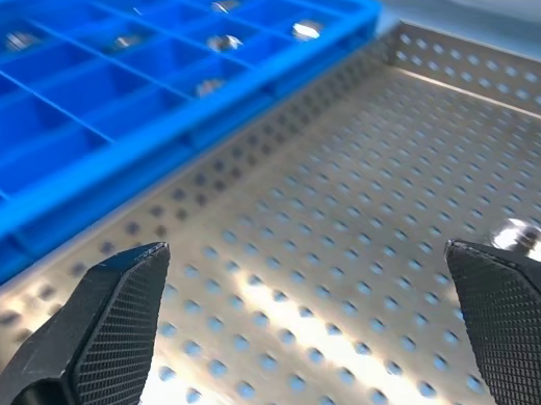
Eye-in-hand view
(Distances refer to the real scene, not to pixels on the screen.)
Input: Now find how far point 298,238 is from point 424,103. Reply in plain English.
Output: Close to 7.8 inches.
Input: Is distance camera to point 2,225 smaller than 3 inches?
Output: No.
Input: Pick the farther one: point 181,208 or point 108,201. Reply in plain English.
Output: Point 181,208 is further.
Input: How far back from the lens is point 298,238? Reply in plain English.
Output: It's roughly 9.6 inches from the lens.
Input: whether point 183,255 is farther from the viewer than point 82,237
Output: Yes.
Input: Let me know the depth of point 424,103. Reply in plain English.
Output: It's about 14.2 inches away.
